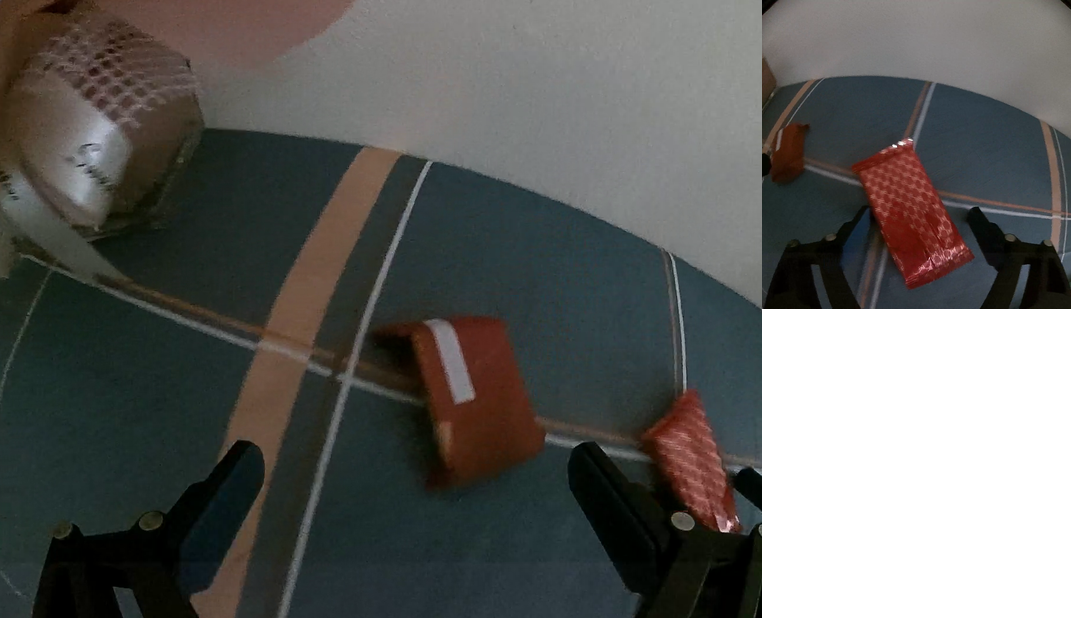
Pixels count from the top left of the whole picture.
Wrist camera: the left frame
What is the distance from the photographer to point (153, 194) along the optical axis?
199 mm

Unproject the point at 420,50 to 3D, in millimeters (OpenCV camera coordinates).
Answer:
(18, -150, 168)

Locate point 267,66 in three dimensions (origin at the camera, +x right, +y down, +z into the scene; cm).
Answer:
(-7.9, -16.3, 19.3)

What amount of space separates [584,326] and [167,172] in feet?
0.940

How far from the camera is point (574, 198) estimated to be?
0.221 meters

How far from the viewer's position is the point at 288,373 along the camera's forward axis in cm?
16.0

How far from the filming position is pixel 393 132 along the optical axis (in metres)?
0.222

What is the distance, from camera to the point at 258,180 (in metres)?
0.213

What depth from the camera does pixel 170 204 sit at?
20.3 centimetres

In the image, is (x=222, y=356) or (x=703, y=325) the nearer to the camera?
(x=222, y=356)

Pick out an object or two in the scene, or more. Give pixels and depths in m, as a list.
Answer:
- small plain red packet (475, 402): 0.135 m
- patterned packet (689, 460): 0.130 m

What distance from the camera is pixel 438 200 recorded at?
0.212 meters

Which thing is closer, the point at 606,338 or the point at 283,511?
the point at 283,511

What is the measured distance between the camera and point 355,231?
0.197 meters

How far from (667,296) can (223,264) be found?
28.8 centimetres

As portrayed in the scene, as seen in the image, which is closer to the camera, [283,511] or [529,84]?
[283,511]

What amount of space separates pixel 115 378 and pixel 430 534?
0.176 meters

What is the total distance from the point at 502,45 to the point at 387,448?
21.6 cm
